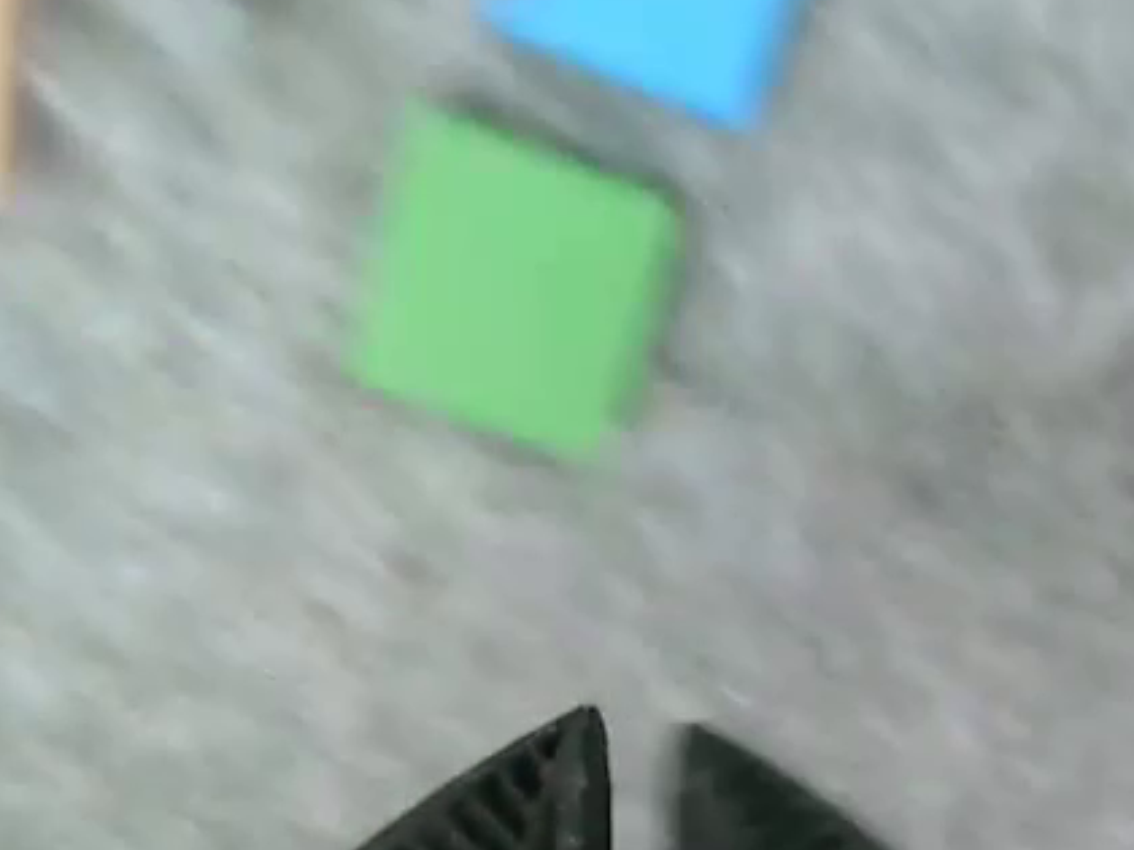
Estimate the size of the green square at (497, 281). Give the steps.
Real size ≈ 3.7 cm
Edges: (378, 241), (652, 333)
Size in pixels = sqrt((652 - 378)^2 + (333 - 241)^2) = 289 px
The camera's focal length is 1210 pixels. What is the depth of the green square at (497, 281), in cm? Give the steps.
Distance from the camera = focal length * real size / size in pixels = 1210 * 3.7 / 289 = 15.5 cm
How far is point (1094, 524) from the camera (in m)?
0.18
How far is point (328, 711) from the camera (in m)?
0.18
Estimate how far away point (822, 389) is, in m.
0.17
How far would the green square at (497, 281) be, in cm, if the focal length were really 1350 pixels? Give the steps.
Distance from the camera = focal length * real size / size in pixels = 1350 * 3.7 / 289 = 17.3 cm
